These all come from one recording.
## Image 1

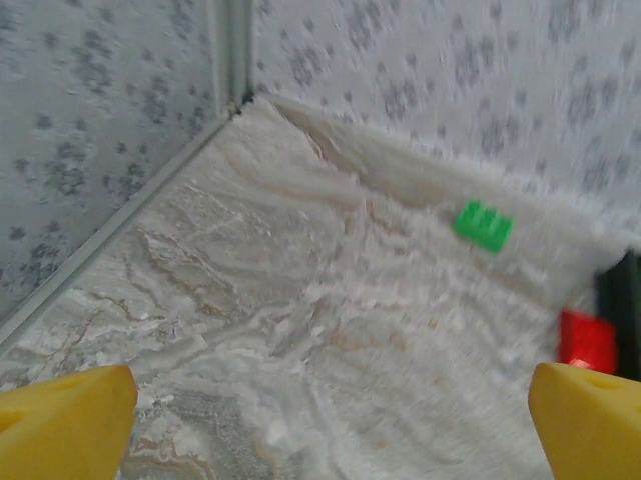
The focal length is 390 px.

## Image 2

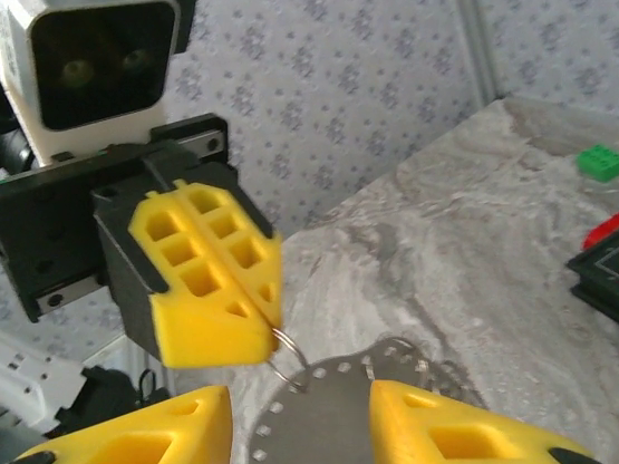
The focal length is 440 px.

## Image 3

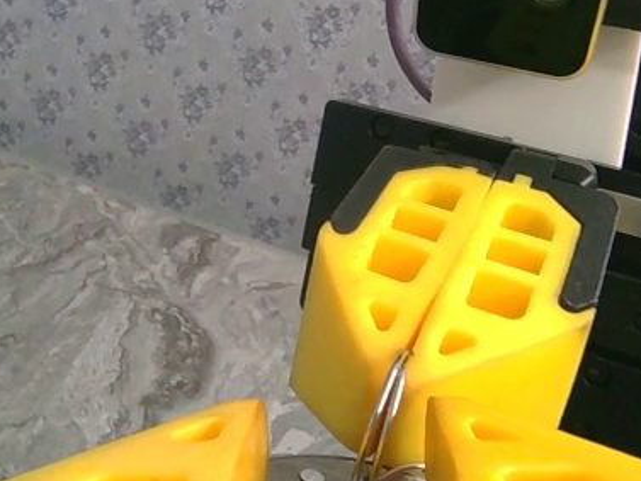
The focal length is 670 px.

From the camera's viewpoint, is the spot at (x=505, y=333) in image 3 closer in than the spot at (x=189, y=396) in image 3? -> yep
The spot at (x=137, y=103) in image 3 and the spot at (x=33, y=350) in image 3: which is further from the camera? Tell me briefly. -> The spot at (x=137, y=103) in image 3 lies farther out.
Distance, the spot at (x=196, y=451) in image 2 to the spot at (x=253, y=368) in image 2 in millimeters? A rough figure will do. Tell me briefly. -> ~521 mm
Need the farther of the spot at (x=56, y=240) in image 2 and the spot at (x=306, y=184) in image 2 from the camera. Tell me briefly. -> Probably the spot at (x=306, y=184) in image 2.
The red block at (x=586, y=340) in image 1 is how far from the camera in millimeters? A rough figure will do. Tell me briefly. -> The camera is 295 mm from the red block at (x=586, y=340) in image 1.
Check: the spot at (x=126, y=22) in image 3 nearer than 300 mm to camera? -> nope
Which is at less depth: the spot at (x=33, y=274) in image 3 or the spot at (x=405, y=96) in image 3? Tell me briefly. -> That would be the spot at (x=33, y=274) in image 3.
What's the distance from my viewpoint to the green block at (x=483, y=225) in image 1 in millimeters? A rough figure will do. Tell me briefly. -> Its depth is about 360 mm.
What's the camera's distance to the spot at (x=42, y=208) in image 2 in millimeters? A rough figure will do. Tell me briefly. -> It's roughly 142 mm from the lens.
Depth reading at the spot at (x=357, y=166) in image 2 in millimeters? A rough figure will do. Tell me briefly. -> Somewhere near 817 mm.
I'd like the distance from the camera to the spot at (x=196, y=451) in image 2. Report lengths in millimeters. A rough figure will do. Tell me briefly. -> Close to 65 mm.
